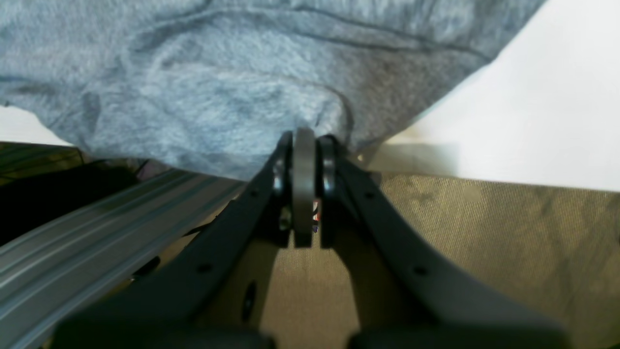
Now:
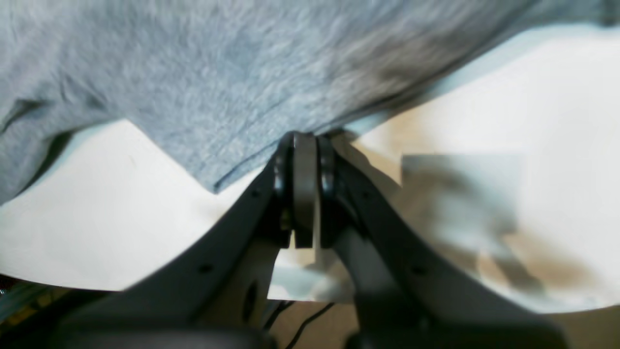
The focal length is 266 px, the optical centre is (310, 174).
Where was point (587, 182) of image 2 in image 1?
[513, 41]
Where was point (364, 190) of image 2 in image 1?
on the gripper
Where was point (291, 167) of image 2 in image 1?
on the gripper
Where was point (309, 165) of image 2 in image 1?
on the gripper
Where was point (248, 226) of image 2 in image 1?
on the gripper
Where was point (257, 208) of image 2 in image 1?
on the gripper
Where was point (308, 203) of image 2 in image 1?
on the gripper
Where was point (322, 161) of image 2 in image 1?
on the gripper
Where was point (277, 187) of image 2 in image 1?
on the gripper
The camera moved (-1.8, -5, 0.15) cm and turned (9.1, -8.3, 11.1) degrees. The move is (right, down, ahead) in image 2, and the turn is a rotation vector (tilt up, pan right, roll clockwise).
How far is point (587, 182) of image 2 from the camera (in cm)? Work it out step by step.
Match in image 1: (513, 41)
Lens distortion: small
Corrected for the turn = (513, 41) rotated by (-9.1, 8.3, -11.1) degrees = (533, 37)
Shift in y = 37 - 182 = -145 px
Pixels from centre = 37 - 174 = -137 px
Depth = (focal length · move down - pixels from centre · move ahead) / shift = (266 · (-5) - (-137) · 0.15) / (-145) = (-1330 - (-20.55)) / (-145) = -1309.45 / (-145) = 9.0 cm
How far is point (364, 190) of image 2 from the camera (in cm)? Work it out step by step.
Match in image 1: it moves with the camera, so can't triangulate
Depth by eye ≈ 8.4 cm
